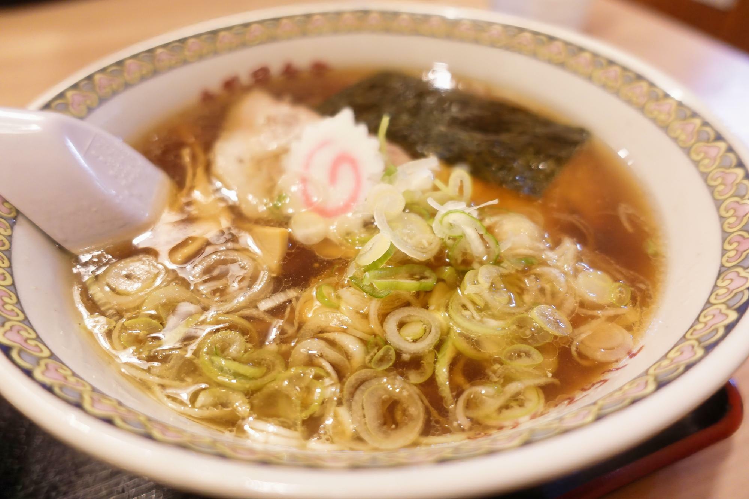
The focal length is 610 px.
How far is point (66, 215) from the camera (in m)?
0.155
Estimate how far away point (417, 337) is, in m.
0.146
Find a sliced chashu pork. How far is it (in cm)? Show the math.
Location: (262, 147)
Edge pixels: (212, 169), (394, 145)
Span in the image = √((394 − 212)² + (169 − 145)²) = 184 px
Real span ≈ 6.2 cm
Depth = focal length × real span / span in the image = 610 × 6.2 / 184 = 20.6 cm
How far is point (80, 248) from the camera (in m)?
0.163
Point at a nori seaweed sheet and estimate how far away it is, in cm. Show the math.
Location: (463, 130)
Edge pixels: (331, 97), (567, 160)
Span in the image = √((567 − 331)² + (160 − 97)²) = 244 px
Real span ≈ 8.4 cm
Depth = focal length × real span / span in the image = 610 × 8.4 / 244 = 21.0 cm
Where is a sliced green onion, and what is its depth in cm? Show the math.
Location: (238, 369)
Edge pixels: (200, 353), (278, 374)
Span in the image = √((278 − 200)² + (374 − 353)²) = 81 px
Real span ≈ 1.8 cm
Depth = focal length × real span / span in the image = 610 × 1.8 / 81 = 13.6 cm
